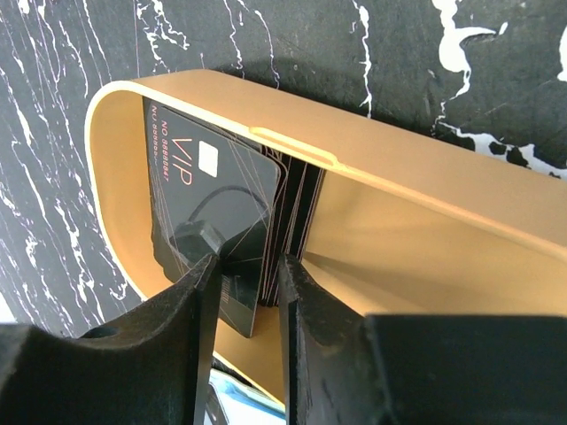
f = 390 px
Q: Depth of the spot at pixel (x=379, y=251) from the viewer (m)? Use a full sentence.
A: Seen from the camera, the spot at pixel (x=379, y=251) lies at a depth of 0.138 meters.
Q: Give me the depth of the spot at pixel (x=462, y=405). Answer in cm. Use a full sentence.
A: Relative to the camera, the spot at pixel (x=462, y=405) sits at a depth of 3.0 centimeters.
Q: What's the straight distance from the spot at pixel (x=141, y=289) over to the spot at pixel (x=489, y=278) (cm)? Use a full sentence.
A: The estimated distance from the spot at pixel (x=489, y=278) to the spot at pixel (x=141, y=289) is 14.1 centimeters.
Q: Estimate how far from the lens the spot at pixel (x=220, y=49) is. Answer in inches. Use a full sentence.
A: The distance from the camera to the spot at pixel (x=220, y=49) is 5.8 inches.
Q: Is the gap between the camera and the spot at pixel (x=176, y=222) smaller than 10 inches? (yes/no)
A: yes
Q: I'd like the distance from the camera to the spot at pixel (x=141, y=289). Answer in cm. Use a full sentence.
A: The spot at pixel (x=141, y=289) has a depth from the camera of 17.4 centimeters.
